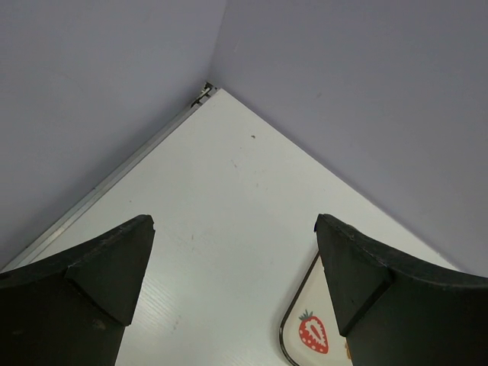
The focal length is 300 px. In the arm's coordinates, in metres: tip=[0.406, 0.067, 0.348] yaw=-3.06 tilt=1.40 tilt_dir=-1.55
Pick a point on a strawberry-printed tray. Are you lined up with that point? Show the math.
Strawberry-printed tray: at (310, 339)
Going straight down, the gripper lands at: (167, 303)
Error right in the image ≈ 0.224 m
Error up in the image ≈ -0.044 m
Image right, in the arm's axes = (cos(yaw), sin(yaw)) = (cos(-3.06), sin(-3.06)) = (-0.997, -0.082)
Image up, in the arm's axes = (-sin(yaw), cos(yaw)) = (0.082, -0.997)
Move = error right × image right + error up × image up = 0.224 × (-0.997, -0.082) + (-0.044) × (0.082, -0.997) = (-0.227, 0.025) m
Target = tip + move = (0.406, 0.067) + (-0.227, 0.025) = (0.179, 0.092) m
Distance to move = √((-0.227)² + 0.025²) = 0.228 m
Lined up (within 0.02 m)? 0.228 ≥ 0.02, so no
